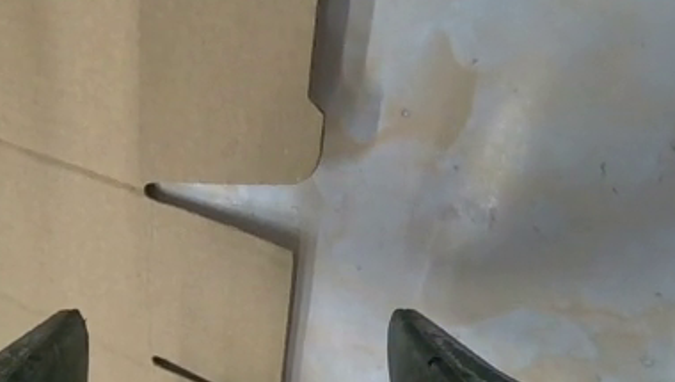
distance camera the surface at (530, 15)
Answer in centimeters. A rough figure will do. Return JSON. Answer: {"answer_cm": 13}
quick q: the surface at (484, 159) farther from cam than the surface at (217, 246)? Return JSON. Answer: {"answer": false}
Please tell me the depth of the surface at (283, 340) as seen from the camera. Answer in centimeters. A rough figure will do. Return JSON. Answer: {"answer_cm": 18}
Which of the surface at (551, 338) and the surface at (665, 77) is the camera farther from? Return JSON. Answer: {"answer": "surface at (551, 338)"}
